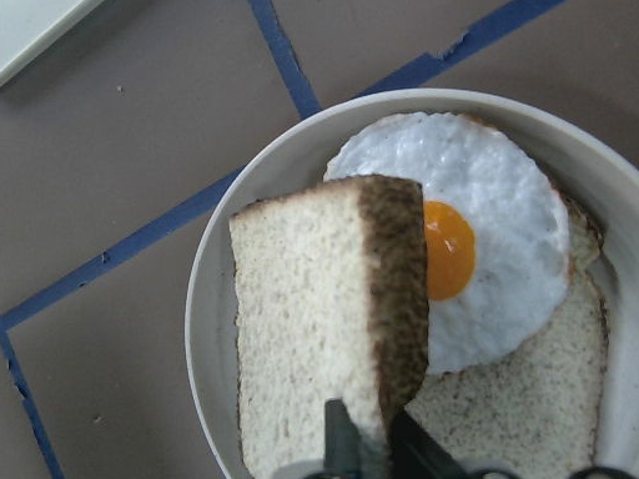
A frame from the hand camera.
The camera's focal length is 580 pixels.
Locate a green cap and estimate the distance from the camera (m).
I can't see the green cap here.

please estimate depth for the point at (630, 243)
About 0.190 m.

Can the camera see the bread right now? Yes or no?
yes

how far away is the point at (556, 131) from the camera in this shot
Roughly 0.176 m from the viewpoint.

How far is the fried egg near (477, 227) from where the picture was taken?
Estimated at 0.187 m.

